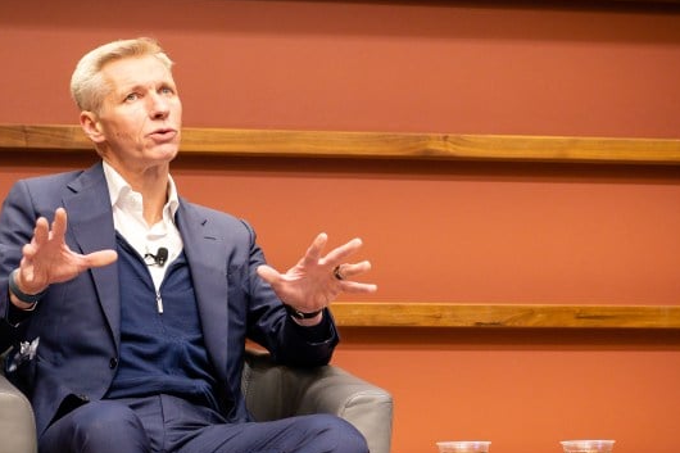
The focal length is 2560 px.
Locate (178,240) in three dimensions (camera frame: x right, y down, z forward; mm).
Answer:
(-363, 32, 5763)

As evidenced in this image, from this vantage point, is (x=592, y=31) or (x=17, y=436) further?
(x=592, y=31)

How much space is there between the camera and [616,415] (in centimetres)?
718

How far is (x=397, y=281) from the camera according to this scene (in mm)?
7097

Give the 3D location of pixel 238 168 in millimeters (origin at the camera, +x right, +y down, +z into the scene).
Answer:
(-279, -158, 7007)

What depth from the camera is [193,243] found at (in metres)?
5.70

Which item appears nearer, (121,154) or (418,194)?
(121,154)

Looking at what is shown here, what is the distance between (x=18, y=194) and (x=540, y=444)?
2.12m

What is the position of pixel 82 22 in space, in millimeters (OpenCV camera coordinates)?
(-695, -551, 6910)

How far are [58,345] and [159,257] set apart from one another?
15.8 inches

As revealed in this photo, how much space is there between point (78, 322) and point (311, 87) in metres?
1.93

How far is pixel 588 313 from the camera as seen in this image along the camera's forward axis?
7064 mm

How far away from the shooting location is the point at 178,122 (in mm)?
5674

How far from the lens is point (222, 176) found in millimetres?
6994

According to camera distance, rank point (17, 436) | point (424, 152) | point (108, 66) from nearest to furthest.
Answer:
1. point (17, 436)
2. point (108, 66)
3. point (424, 152)

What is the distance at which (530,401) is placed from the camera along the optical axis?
7.14 metres

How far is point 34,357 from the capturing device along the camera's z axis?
17.3ft

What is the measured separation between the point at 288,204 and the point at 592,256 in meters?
0.89

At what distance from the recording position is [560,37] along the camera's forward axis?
7285 millimetres

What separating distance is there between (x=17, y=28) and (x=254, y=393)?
149 centimetres

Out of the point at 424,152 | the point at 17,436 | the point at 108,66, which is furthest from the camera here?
the point at 424,152

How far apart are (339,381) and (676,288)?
2270 millimetres

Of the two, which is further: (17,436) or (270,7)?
(270,7)
